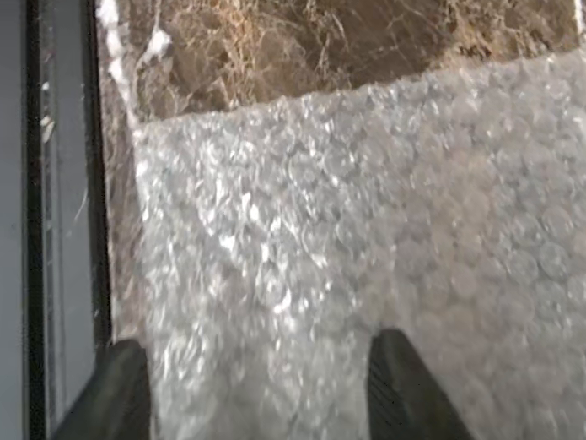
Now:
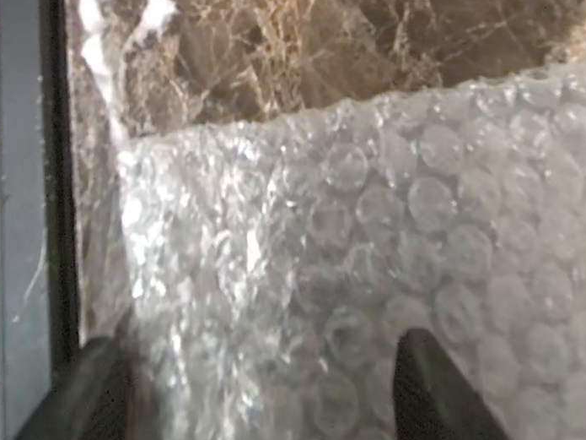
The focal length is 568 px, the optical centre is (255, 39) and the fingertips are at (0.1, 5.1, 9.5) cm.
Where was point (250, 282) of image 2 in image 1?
[218, 211]
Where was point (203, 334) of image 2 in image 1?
[188, 245]
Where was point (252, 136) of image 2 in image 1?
[220, 121]
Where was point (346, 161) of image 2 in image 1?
[282, 136]
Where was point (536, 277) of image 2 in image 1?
[407, 210]
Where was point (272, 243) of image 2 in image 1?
[232, 187]
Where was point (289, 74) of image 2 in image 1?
[246, 82]
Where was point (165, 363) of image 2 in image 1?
[162, 259]
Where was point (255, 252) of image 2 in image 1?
[221, 193]
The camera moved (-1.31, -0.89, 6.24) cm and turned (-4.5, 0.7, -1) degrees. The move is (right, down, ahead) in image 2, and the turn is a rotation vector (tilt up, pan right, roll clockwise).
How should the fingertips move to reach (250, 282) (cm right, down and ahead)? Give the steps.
In image 1: (218, 211)
Lens distortion: small
Corrected for the turn = (218, 211) rotated by (4.5, -0.7, 1) degrees = (209, 163)
Shift in y = 163 - 282 = -119 px
Pixels from centre = 163 - 39 = 124 px
Depth = (focal length · move down - pixels from centre · move ahead) / shift = (568 · (-0.89) - 124 · 6.24) / (-119) = (-505.52 - 773.76) / (-119) = -1279.28 / (-119) = 10.8 cm
Right of the camera ≈ -0.1 cm
Down from the camera ≈ 4.3 cm
Offset = (right, down, depth) - fingertips = (-0.1, 4.3, 10.8) - (0.1, 5.1, 9.5) = (-0.2, -0.8, 1.3) cm
Between the fingers? maybe
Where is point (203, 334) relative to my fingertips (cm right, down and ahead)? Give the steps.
In image 1: (188, 245)
Lens distortion: small
Corrected for the turn = (188, 245) rotated by (4.5, -0.7, 1) degrees = (180, 195)
Shift in y = 195 - 334 = -139 px
Pixels from centre = 195 - 39 = 156 px
Depth = (focal length · move down - pixels from centre · move ahead) / shift = (568 · (-0.89) - 156 · 6.24) / (-139) = (-505.52 - 973.44) / (-139) = -1478.96 / (-139) = 10.6 cm
Right of the camera ≈ -1.0 cm
Down from the camera ≈ 5.1 cm
Offset = (right, down, depth) - fingertips = (-1.0, 5.1, 10.6) - (0.1, 5.1, 9.5) = (-1.1, 0.0, 1.1) cm
Between the fingers? maybe
